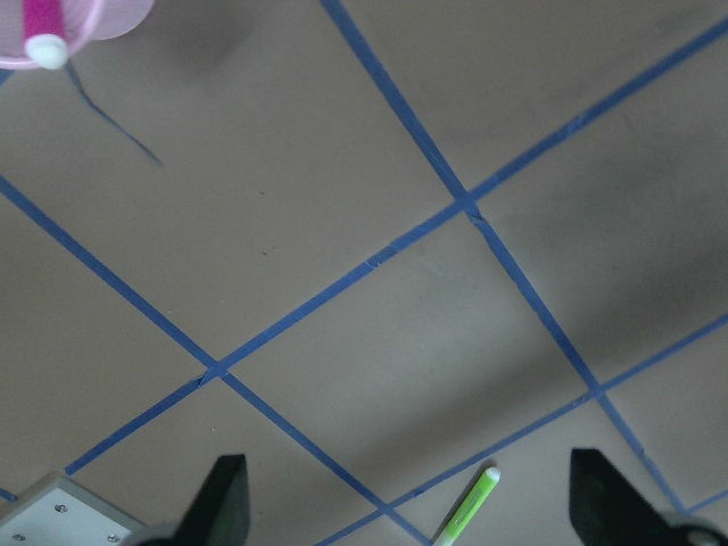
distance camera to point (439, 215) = 387 mm.
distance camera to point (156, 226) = 372 mm.
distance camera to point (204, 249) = 384 mm.
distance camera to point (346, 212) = 379 mm.
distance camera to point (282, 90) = 335 mm.
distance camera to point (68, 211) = 361 mm.
